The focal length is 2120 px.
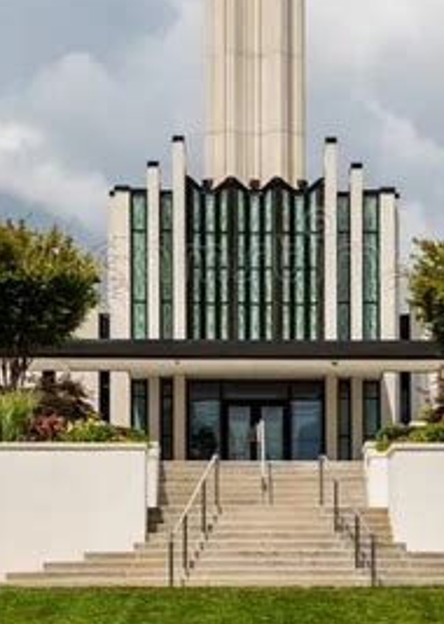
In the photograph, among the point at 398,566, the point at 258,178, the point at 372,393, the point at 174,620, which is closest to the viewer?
the point at 174,620

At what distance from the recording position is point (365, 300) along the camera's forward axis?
237 feet

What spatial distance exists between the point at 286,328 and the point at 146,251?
18.1ft

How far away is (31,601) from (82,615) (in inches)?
43.0

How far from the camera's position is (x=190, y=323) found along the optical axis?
7231 centimetres

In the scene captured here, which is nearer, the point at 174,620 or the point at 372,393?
the point at 174,620

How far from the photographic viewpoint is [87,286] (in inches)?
2063

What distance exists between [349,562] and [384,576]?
85cm

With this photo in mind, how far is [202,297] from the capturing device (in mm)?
72339

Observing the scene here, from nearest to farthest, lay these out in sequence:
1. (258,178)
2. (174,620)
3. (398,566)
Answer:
(174,620)
(398,566)
(258,178)

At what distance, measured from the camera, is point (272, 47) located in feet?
250

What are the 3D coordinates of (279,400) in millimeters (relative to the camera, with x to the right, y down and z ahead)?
(1661, 2573, 61547)

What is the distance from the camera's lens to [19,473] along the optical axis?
36281 mm

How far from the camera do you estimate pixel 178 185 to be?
7315 cm

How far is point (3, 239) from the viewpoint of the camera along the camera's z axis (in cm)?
5212

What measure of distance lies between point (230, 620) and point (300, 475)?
13.5m

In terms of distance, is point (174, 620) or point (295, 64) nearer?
point (174, 620)

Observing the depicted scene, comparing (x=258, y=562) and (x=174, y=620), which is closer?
(x=174, y=620)

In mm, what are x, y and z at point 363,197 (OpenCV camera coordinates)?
(4889, -3960, 73139)

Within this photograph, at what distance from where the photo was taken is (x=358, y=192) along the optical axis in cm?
7313

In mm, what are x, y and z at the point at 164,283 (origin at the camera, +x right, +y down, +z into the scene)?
(-1960, -962, 72516)

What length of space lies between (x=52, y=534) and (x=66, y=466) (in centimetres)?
117

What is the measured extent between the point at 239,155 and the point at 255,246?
4.33 meters
